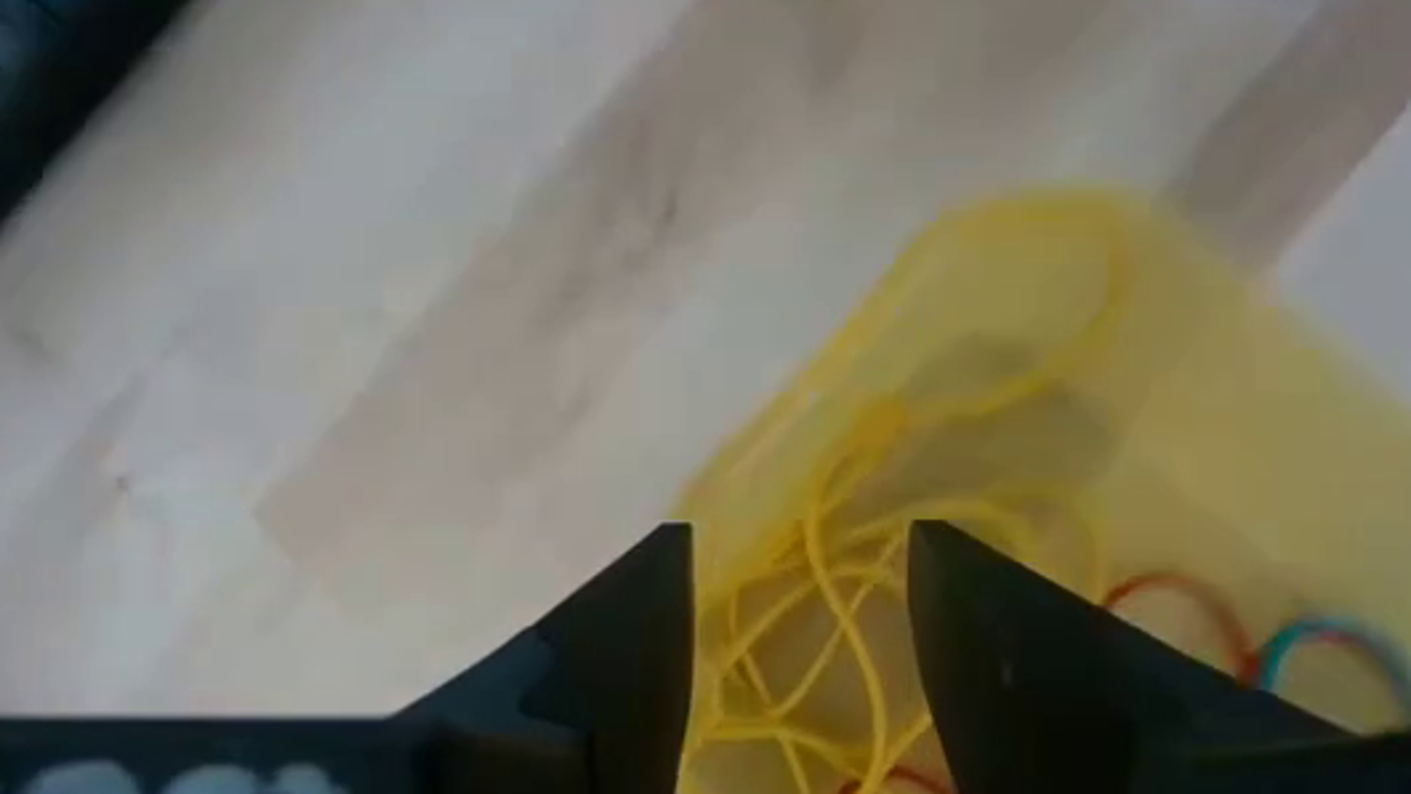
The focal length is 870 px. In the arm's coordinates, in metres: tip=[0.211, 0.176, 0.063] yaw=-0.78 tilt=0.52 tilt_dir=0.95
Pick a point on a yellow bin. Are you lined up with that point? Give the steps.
Yellow bin: at (1071, 398)
Where the gripper would land: (810, 559)
Offset right in the image: about 0.055 m
Offset up in the image: about 0.033 m
Image right, in the arm's axes = (cos(yaw), sin(yaw)) = (cos(-0.78), sin(-0.78)) = (0.711, -0.703)
Image up, in the arm's axes = (-sin(yaw), cos(yaw)) = (0.703, 0.711)
Move = offset right * image right + offset up * image up = 0.055 * (0.711, -0.703) + 0.033 * (0.703, 0.711) = (0.062, -0.015) m
Goal = tip + move = (0.211, 0.176) + (0.062, -0.015) = (0.273, 0.161) m
Distance to move = sqrt(0.062^2 + (-0.015)^2) = 0.064 m
Lined up (within 0.02 m)? 0.064 >= 0.02, so no
